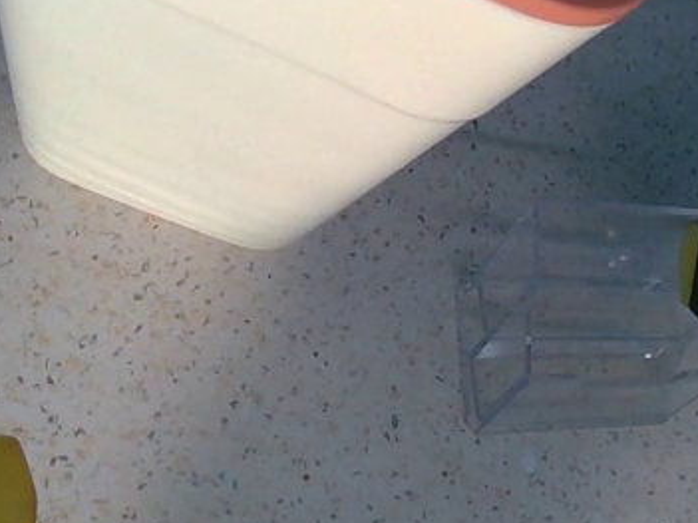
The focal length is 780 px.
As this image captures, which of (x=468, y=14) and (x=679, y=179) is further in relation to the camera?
(x=679, y=179)

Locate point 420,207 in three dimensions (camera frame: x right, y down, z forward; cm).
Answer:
(3.2, -2.4, 33.9)

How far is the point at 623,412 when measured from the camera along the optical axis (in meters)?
0.35

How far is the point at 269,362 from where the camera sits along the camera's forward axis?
301 mm

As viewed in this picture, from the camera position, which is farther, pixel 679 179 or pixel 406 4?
pixel 679 179

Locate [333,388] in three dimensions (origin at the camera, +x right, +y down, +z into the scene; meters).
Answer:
(-0.006, 0.049, 0.307)

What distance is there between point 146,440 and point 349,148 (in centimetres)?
14.1

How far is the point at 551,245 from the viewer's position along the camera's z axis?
35.9cm

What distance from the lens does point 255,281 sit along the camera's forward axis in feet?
1.00

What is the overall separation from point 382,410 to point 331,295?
0.164 feet

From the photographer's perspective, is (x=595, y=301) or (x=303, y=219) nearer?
(x=303, y=219)

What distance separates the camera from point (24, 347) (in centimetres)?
27.4

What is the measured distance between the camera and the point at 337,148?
201mm

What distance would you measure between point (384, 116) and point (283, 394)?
15.3cm

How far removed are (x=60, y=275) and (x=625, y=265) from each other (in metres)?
0.25

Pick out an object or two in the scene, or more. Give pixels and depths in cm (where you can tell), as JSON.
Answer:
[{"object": "tabletop", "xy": [166, 400], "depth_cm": 28.6}, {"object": "clear box", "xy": [581, 345]}]

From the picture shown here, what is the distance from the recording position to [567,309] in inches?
13.93

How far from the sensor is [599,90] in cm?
39.2
